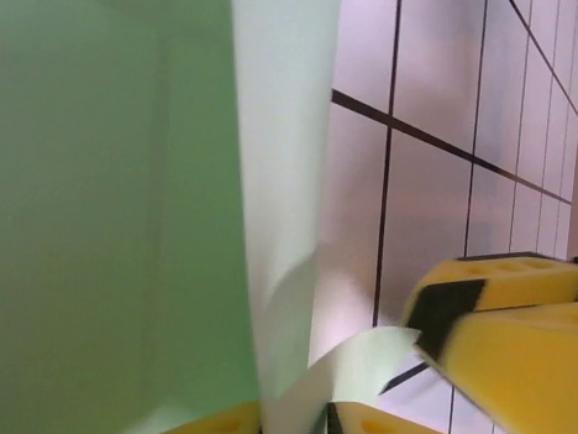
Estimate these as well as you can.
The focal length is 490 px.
How much distance separates the camera from the surface at (98, 398)?
0.088 m.
Let me know the depth of the surface at (126, 401).
0.093 m.
Give the depth of the surface at (75, 421) relative to the camera.
0.085 m.
Which one's further back, the surface at (430, 320) or the surface at (523, 356)?
The surface at (430, 320).
